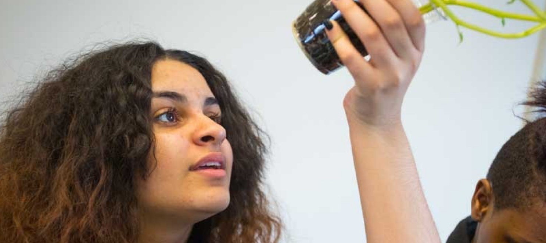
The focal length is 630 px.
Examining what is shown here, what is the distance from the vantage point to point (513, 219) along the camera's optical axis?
996 mm

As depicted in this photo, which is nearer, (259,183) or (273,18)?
(259,183)

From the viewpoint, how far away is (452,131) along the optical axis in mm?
1955

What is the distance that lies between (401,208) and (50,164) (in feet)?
2.01

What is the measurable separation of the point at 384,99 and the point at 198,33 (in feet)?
3.53

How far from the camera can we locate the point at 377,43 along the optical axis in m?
0.57

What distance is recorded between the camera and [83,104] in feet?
3.44

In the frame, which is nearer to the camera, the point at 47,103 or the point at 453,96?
the point at 47,103

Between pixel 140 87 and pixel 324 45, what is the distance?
497 mm

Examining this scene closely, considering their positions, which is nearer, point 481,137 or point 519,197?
point 519,197

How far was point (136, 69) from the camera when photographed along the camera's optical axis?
3.45 ft

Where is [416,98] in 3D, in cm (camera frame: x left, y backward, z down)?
(-44, -190, -7)

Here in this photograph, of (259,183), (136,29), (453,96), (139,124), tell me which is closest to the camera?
(139,124)

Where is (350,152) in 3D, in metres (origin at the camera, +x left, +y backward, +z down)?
(-0.22, -1.82, 0.09)

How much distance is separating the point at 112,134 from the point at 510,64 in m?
1.45

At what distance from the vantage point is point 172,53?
1127mm

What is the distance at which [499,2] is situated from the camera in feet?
6.33

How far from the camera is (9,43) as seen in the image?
153 cm

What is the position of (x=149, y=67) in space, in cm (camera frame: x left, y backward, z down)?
(21, -107, -9)

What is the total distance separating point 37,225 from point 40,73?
60 centimetres

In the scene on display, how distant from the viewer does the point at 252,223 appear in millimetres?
1240

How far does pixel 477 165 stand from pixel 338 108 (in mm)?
549

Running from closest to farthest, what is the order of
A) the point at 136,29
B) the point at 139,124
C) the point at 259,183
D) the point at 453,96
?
the point at 139,124 < the point at 259,183 < the point at 136,29 < the point at 453,96
